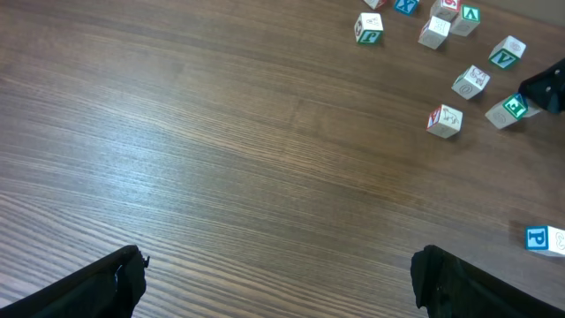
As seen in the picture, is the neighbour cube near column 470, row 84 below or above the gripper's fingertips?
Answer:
In the picture, the neighbour cube near column 470, row 84 is above the gripper's fingertips.
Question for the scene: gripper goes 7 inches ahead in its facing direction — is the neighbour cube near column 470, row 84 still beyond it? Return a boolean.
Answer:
true
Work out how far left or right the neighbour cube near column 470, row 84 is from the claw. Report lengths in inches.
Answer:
Measured left/right from the fingertips, the neighbour cube near column 470, row 84 sits 10.4 inches right.
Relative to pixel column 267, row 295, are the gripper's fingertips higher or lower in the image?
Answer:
In the image, the gripper's fingertips appear higher than pixel column 267, row 295.
